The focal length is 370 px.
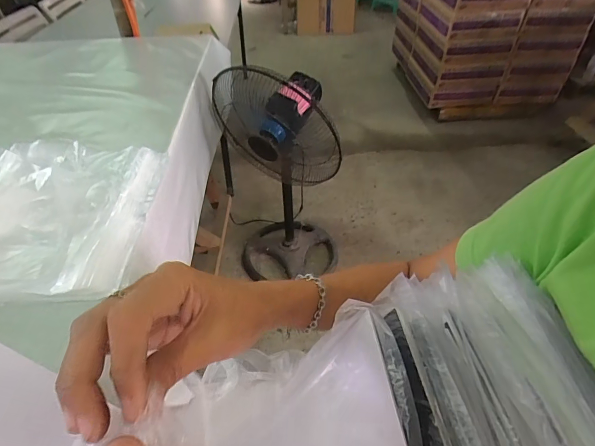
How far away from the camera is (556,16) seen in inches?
63.14

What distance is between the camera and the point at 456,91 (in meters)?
1.853

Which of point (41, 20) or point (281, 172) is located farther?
point (41, 20)

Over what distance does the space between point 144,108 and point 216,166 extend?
38.80 inches

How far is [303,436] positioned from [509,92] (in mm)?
2033

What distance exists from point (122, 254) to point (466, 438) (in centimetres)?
41.5

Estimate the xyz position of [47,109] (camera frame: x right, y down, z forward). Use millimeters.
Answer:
(-551, -250, 781)

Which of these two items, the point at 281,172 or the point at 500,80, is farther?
the point at 500,80

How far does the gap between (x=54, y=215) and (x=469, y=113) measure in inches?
77.10

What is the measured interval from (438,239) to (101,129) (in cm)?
129.5

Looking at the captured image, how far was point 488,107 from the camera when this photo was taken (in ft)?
6.212

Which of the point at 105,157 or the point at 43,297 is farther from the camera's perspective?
the point at 105,157

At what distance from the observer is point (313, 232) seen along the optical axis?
151.9 centimetres

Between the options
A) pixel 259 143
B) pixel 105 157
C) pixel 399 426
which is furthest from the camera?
pixel 259 143

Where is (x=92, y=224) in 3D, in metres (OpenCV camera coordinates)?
(-0.282, 0.002, 0.489)

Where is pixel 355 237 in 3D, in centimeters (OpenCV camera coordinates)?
(24.0, 6.1, 154.3)

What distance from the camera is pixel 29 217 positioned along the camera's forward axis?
492mm

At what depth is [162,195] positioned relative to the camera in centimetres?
60.7

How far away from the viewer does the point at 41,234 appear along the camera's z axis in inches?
18.81

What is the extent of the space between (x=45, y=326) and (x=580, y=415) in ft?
1.535

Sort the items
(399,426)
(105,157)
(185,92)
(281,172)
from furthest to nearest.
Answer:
(281,172)
(185,92)
(105,157)
(399,426)

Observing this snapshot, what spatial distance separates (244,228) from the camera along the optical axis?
5.268 ft

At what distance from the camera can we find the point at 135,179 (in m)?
0.569
